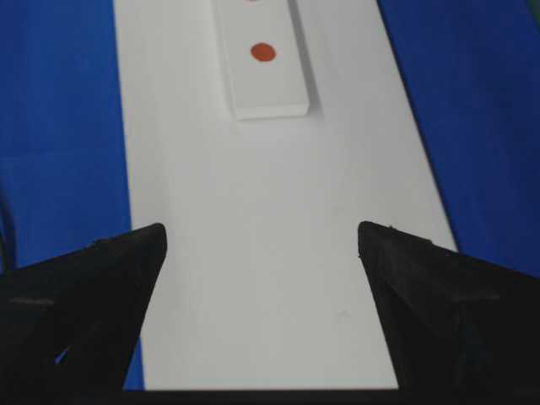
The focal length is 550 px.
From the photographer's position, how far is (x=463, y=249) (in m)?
0.382

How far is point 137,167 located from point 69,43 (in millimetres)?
124

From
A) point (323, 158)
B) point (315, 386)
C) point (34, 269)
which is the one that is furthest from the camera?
point (323, 158)

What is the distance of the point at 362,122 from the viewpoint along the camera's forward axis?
16.40 inches

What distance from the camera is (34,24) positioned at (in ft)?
1.416

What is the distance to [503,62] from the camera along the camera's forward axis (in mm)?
452

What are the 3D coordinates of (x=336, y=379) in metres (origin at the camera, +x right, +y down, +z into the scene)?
(0.043, 0.104, 0.338)

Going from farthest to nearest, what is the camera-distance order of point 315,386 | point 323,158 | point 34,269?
point 323,158
point 315,386
point 34,269

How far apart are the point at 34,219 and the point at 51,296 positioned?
304mm

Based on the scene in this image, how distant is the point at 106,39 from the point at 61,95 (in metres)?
0.061

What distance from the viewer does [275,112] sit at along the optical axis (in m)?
0.409

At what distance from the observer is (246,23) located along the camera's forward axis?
1.438ft

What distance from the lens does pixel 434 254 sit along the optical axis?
0.113 m

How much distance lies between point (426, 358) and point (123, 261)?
0.231ft

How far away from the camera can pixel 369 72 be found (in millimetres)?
437

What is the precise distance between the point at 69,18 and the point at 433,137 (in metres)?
0.301

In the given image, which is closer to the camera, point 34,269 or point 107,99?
point 34,269

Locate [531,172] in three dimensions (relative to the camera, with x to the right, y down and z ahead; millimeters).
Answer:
(199, -28, 411)

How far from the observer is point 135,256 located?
12.6 cm

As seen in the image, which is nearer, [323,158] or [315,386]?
[315,386]

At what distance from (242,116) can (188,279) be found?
13.0cm

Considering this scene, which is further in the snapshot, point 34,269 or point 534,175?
point 534,175

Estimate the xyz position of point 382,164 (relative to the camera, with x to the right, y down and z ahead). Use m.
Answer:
(0.085, -0.034, 0.403)
